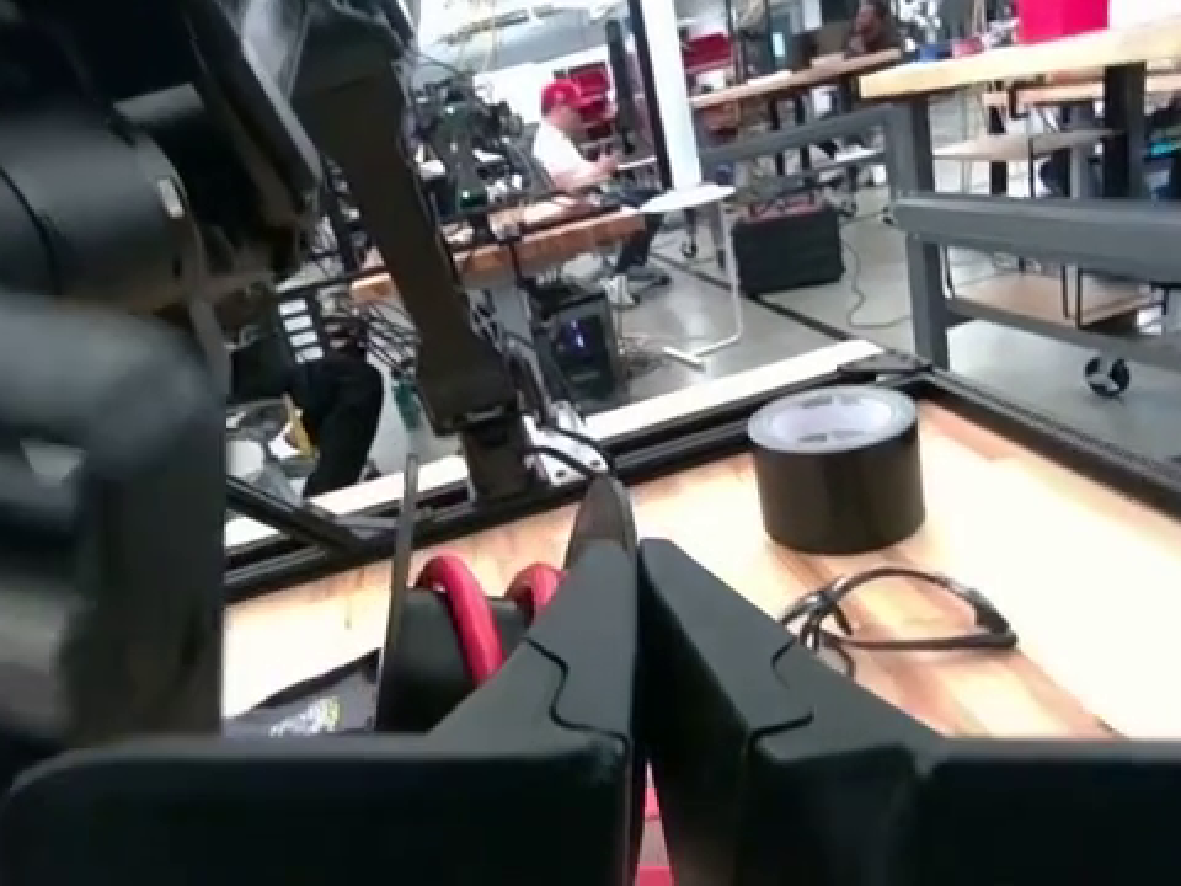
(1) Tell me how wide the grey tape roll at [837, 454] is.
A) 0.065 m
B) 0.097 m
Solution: B) 0.097 m
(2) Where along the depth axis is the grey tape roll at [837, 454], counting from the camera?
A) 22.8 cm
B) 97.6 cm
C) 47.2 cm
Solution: C) 47.2 cm
